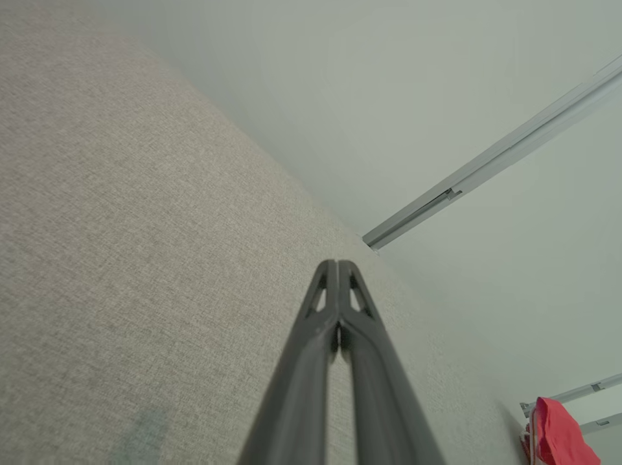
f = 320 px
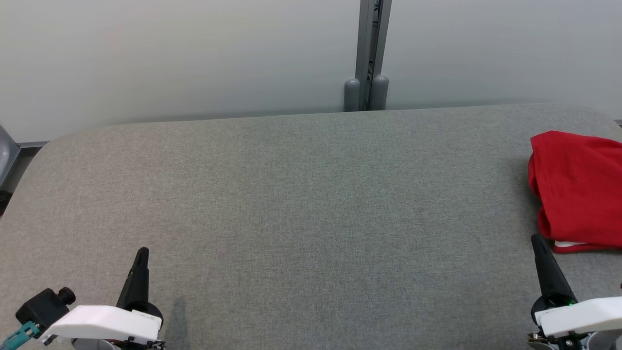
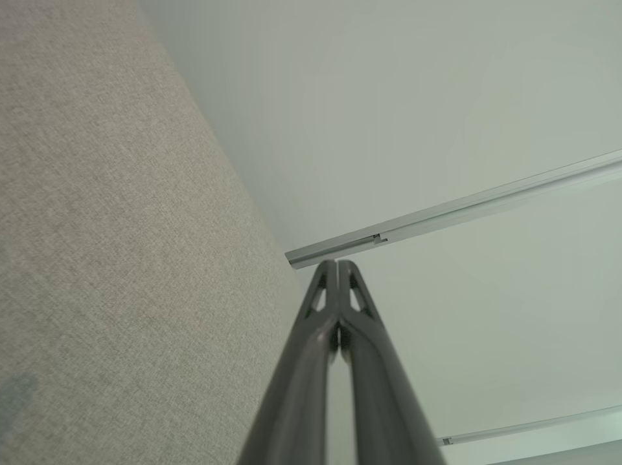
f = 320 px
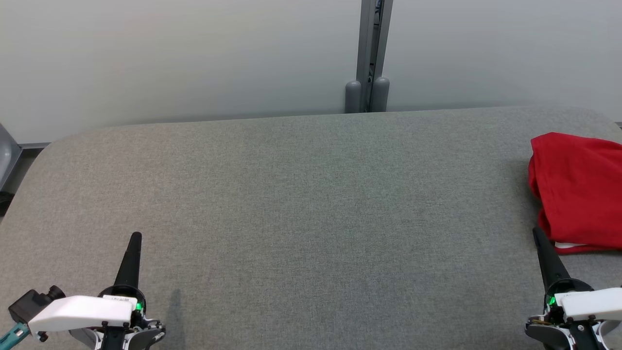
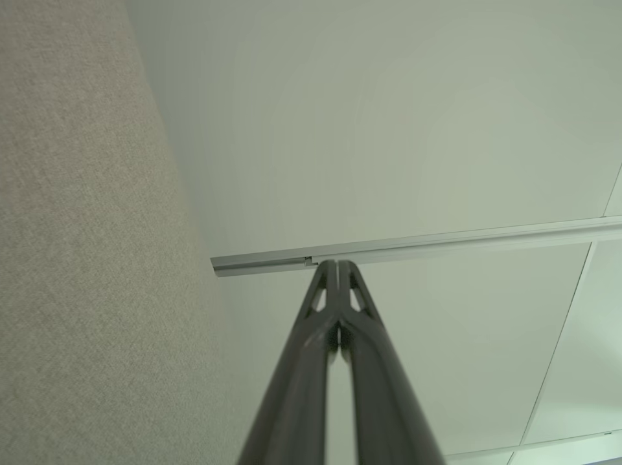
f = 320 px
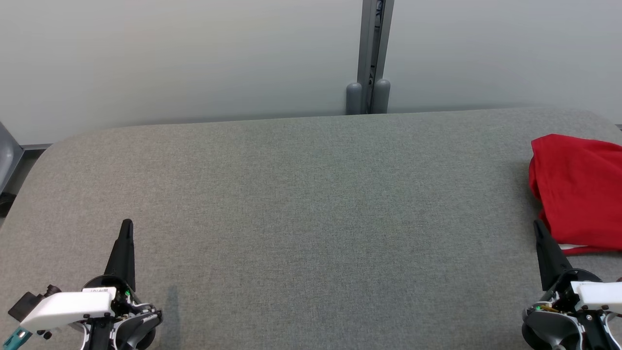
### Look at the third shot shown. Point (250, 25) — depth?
Roughly 23.7 inches from the viewpoint.

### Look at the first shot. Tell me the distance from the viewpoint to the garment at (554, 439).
Around 16.7 inches.

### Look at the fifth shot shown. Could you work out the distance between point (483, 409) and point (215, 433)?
Approximately 46.8 inches.

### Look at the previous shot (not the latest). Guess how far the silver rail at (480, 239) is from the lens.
Depth: 31.4 inches.

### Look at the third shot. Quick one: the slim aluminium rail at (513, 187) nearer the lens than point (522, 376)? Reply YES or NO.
YES.

